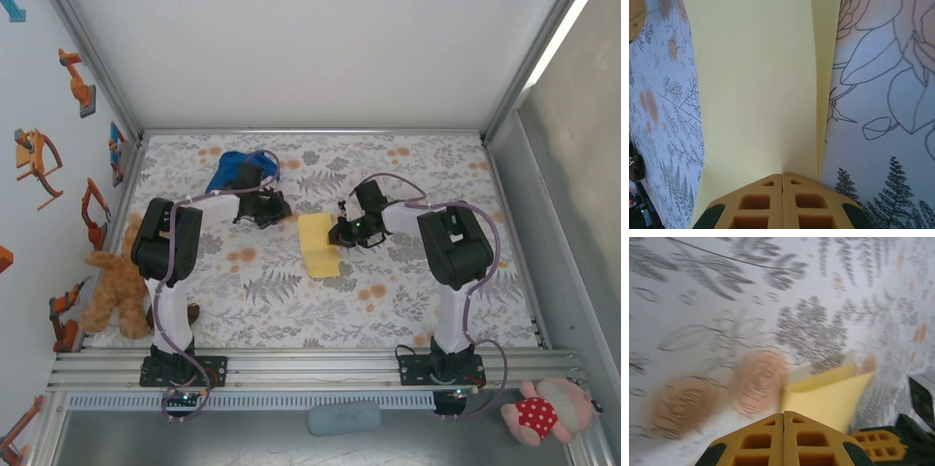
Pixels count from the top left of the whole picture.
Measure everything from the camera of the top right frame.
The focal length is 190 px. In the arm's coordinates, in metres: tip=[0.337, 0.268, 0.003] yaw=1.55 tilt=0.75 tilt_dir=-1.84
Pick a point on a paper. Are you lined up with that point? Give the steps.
Paper: pixel (753, 91)
Spot straight below the gripper: (784, 182)
Error right in the picture ≈ -0.019 m
Error up in the picture ≈ 0.044 m
Picture right, in the arm's axes = (cos(yaw), sin(yaw)) = (cos(1.55), sin(1.55)) = (0.021, 1.000)
Picture up, in the arm's axes = (-sin(yaw), cos(yaw)) = (-1.000, 0.021)
Move = error right × picture right + error up × picture up = -0.019 × (0.021, 1.000) + 0.044 × (-1.000, 0.021) = (-0.044, -0.018) m
New position = tip + move = (0.337, 0.268) + (-0.044, -0.018) = (0.293, 0.250) m
Distance to move = √((-0.044)² + (-0.018)²) = 0.048 m
Lined up (within 0.02 m)? 0.048 ≥ 0.02, so no
